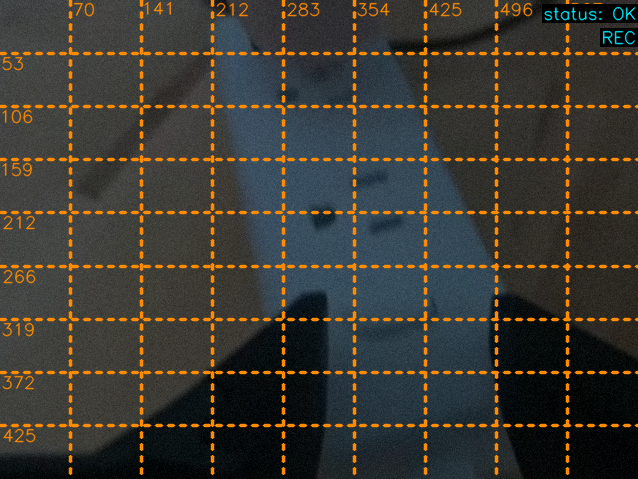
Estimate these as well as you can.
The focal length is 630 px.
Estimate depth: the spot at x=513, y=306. 9.6 cm
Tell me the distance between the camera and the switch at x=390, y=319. 11.3 cm
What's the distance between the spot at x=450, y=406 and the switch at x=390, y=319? 1.9 cm
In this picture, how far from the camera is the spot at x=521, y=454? 8.7 cm
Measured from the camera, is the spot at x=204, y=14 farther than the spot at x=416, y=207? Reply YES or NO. YES
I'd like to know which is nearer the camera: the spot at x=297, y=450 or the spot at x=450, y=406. the spot at x=297, y=450
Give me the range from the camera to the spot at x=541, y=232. 19.1 cm
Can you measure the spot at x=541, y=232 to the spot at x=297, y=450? 13.7 cm
